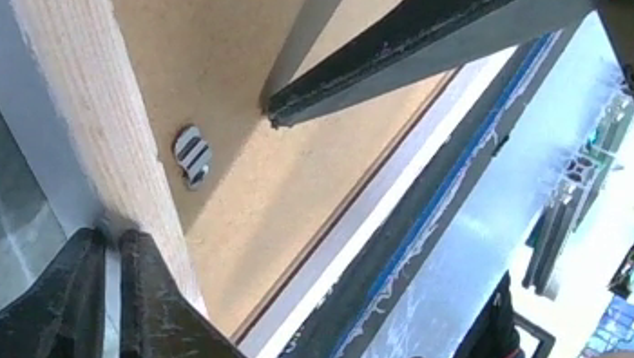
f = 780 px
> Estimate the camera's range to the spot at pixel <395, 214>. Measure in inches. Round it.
That's 15 inches.
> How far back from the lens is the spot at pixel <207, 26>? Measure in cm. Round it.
It's roughly 15 centimetres from the lens.
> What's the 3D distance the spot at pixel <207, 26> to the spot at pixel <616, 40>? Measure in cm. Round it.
Looks like 10 centimetres.
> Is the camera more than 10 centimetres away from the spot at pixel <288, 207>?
Yes.
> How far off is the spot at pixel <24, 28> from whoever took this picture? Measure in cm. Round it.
About 10 centimetres from the camera.
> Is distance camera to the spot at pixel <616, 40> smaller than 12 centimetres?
No.
